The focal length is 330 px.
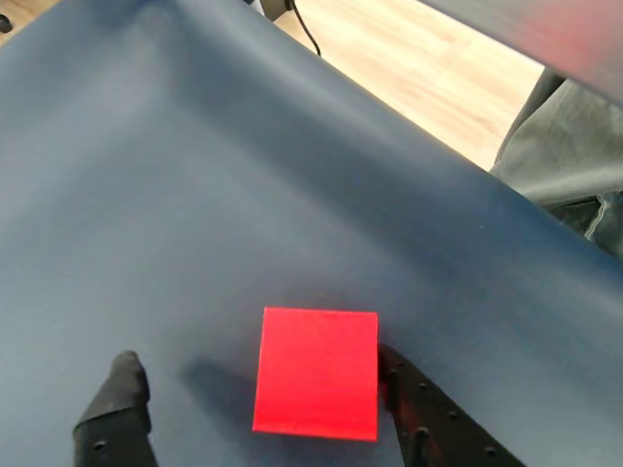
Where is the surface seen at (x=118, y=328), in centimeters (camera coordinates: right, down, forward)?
(-8.1, 4.0, 13.6)

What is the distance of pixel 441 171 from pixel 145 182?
13.9cm

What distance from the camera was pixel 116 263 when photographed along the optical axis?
0.144 meters

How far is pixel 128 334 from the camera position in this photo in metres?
0.135

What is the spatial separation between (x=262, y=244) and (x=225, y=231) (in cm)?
1.8

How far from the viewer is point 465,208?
148 millimetres

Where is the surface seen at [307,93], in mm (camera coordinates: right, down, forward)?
(-2, -70, 168)

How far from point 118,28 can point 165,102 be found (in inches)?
2.14

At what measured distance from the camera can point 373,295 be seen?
13.8 cm

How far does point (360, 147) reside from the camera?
0.159m

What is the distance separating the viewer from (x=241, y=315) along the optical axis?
5.38 inches

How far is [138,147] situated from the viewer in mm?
161

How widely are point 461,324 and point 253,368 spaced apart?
0.287ft

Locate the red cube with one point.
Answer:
[316, 373]

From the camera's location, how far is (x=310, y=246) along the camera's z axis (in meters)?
0.145
